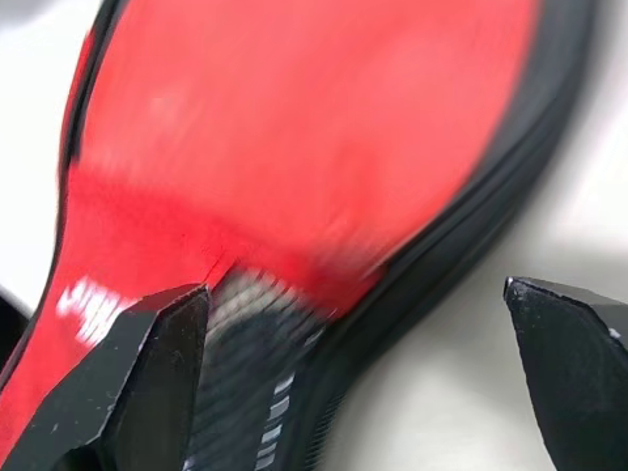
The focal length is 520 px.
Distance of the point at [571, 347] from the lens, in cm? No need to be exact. about 8 cm
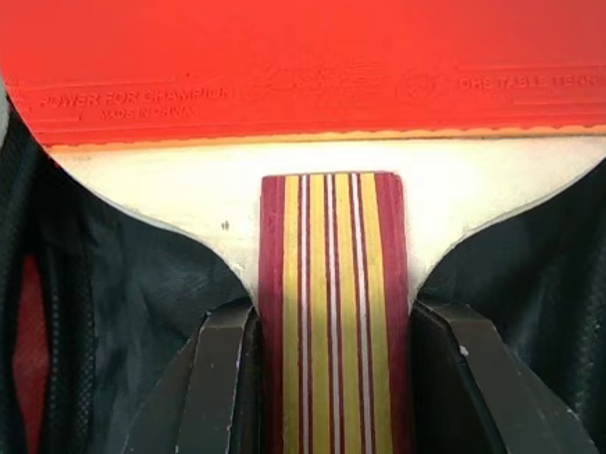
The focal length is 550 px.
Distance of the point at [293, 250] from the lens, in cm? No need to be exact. about 9 cm
